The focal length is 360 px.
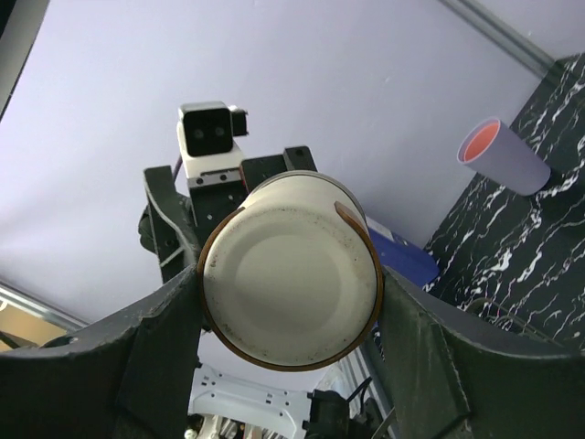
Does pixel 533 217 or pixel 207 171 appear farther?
pixel 533 217

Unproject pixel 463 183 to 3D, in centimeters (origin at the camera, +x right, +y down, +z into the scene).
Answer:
(37.6, -9.0, 79.8)

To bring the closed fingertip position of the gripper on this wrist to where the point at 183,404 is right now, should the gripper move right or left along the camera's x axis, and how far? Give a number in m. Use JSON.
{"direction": "left", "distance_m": 0.031}

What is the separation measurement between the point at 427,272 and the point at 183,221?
59.2 centimetres

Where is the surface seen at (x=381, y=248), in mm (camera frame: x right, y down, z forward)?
(166, 48, 695)

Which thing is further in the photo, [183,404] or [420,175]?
[420,175]

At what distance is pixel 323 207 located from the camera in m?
0.124

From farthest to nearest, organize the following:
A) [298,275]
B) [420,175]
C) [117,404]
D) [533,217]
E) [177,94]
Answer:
[420,175], [177,94], [533,217], [298,275], [117,404]

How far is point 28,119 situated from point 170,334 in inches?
34.01

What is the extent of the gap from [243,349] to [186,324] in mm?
31

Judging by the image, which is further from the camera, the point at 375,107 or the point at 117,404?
the point at 375,107

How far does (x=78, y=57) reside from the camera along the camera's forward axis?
0.708m

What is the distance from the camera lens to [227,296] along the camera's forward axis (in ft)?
0.418

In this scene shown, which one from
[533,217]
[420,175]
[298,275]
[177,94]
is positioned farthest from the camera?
[420,175]

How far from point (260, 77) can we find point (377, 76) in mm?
244

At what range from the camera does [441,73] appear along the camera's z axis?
2.442ft

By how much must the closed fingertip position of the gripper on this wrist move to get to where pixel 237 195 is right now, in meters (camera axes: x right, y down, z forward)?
(-0.049, -0.044, 0.162)

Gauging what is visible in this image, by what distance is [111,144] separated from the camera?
29.79 inches

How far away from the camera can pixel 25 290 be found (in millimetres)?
834

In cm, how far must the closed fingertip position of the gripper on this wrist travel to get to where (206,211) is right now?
16.8

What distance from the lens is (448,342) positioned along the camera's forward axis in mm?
74

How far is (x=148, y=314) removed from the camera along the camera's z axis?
0.293 feet

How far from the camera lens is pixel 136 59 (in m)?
0.714

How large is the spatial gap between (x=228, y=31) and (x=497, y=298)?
68.5 centimetres

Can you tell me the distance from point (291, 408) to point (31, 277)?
68.9cm

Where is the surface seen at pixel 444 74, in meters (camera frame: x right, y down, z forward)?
(0.312, -0.312, 0.745)

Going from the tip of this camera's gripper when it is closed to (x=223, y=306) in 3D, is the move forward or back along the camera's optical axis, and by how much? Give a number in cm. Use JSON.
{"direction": "back", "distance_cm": 2.1}
